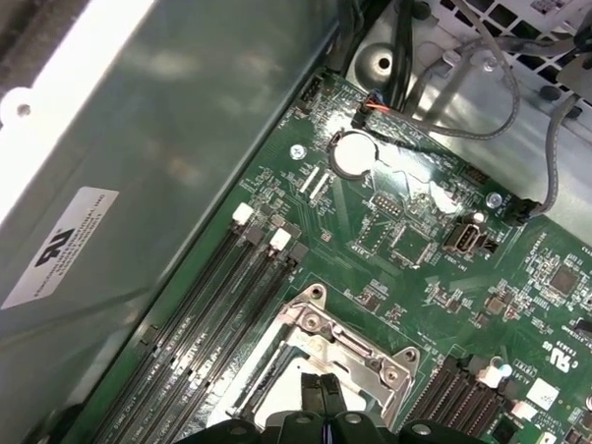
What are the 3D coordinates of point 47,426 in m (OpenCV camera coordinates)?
(-0.114, 0.094, 0.176)

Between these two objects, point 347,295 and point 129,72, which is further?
point 347,295

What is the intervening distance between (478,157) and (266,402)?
0.166 m

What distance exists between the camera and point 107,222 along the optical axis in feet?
0.315

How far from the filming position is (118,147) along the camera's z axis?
0.079 metres

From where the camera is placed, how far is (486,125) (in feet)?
0.689

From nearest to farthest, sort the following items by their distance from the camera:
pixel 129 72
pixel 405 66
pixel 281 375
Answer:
pixel 129 72 < pixel 281 375 < pixel 405 66

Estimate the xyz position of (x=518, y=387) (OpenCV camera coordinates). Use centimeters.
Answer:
(10.9, 8.1, 18.7)

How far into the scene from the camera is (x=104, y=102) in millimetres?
66

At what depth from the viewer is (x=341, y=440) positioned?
100 millimetres

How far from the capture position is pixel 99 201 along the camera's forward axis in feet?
0.282

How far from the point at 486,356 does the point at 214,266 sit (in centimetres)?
14.1

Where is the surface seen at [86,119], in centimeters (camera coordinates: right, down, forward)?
(-3.5, -1.7, 6.4)

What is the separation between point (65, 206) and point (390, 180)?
0.496ft

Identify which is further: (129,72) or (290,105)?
(290,105)

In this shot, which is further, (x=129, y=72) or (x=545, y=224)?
(x=545, y=224)

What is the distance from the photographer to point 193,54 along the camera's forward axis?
0.084 m

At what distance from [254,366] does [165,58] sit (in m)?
0.152

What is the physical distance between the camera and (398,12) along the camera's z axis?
0.212m

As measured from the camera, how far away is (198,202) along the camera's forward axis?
16.5 cm

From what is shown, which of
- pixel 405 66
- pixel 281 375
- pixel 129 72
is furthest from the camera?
pixel 405 66

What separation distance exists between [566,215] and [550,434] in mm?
112

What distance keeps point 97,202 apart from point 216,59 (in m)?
0.045
